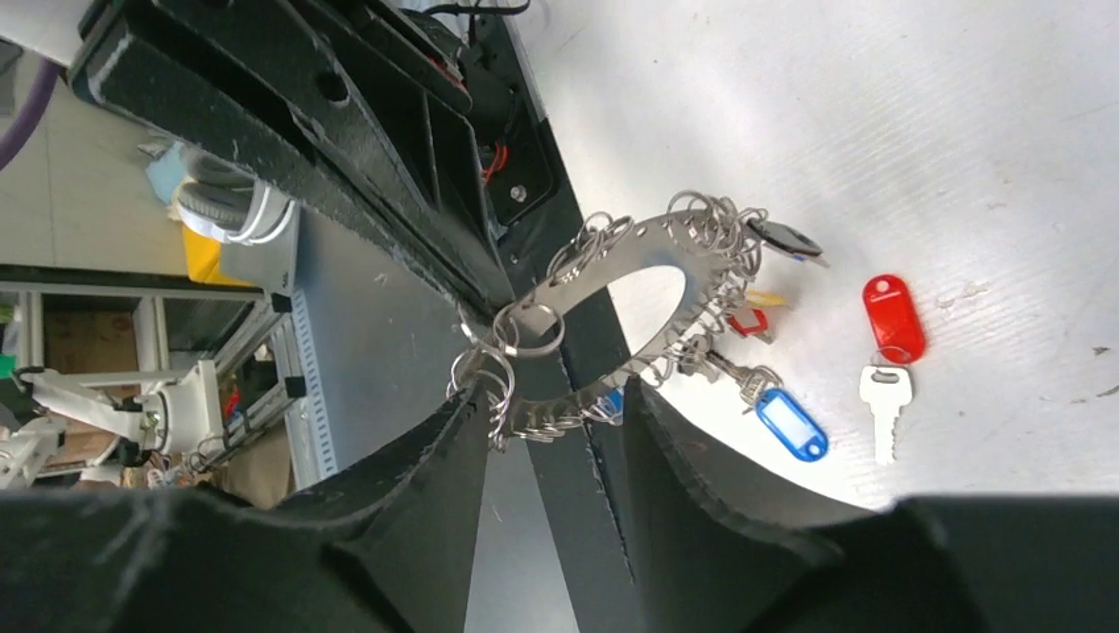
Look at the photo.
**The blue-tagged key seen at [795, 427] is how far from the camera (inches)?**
Around 13.2 inches

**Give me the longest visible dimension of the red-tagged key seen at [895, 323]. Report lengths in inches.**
Around 1.9 inches

